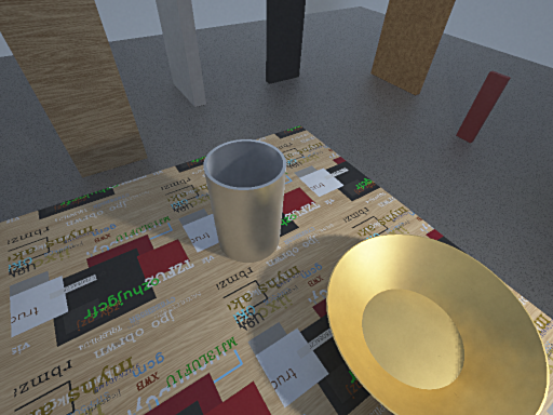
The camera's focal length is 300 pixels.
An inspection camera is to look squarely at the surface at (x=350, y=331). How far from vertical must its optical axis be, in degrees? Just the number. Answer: 47
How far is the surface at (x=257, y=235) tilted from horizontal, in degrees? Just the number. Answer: 89
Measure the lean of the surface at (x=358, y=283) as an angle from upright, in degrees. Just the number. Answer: 43
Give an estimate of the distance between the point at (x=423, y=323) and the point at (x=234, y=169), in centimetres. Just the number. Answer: 36.2
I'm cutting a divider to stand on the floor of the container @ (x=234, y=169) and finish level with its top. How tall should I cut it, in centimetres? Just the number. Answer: 16.0
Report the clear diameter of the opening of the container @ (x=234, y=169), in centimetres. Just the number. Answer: 10.4
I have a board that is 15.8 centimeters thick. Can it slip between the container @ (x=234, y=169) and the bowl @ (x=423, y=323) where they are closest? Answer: no
